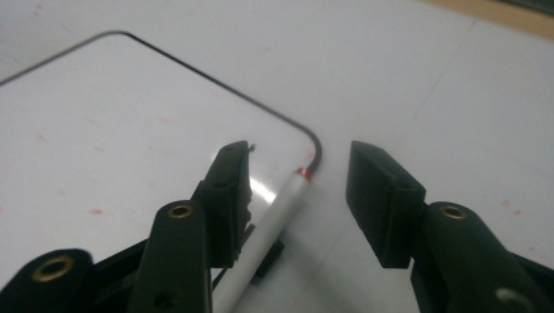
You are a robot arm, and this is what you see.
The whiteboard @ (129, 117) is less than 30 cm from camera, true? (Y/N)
Y
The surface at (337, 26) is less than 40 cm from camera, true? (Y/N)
Y
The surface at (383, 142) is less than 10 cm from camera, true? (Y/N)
N
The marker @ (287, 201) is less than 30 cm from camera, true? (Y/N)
Y
